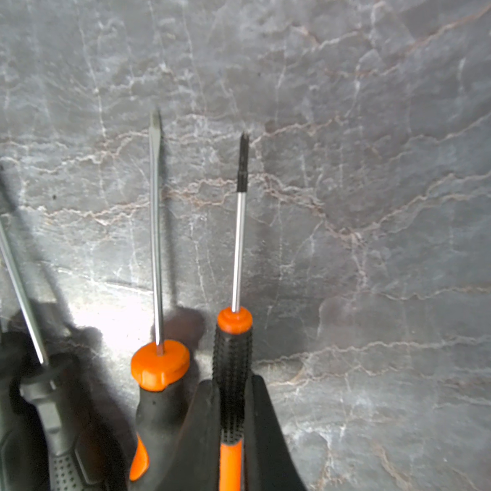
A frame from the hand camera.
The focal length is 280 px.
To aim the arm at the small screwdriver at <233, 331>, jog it 0.0 inches right and 1.1 inches up.
